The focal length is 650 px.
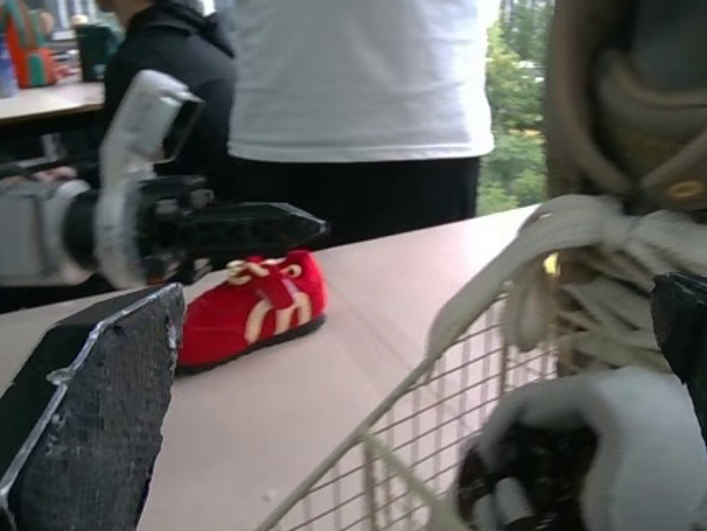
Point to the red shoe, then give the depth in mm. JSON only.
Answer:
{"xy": [251, 305], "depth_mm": 534}

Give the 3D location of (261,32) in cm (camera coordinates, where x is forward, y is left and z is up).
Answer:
(81.5, 12.0, 30.1)

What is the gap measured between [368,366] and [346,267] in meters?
0.209

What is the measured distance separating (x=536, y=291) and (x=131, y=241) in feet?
0.787

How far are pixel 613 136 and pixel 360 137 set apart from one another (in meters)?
0.677

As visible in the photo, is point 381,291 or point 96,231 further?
point 381,291

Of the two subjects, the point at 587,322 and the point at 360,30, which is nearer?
the point at 587,322

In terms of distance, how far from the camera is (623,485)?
13.0 cm

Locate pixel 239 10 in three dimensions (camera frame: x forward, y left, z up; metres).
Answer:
(0.826, 0.150, 0.334)

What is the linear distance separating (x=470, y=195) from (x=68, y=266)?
63.6 cm

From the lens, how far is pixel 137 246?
366mm

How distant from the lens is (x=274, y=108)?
0.837 meters

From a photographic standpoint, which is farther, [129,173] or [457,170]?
[457,170]

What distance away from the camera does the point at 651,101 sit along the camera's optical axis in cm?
16.3

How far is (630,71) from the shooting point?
171mm

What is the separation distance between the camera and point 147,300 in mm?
91

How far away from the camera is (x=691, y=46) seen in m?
0.158

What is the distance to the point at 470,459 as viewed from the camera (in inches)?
7.38
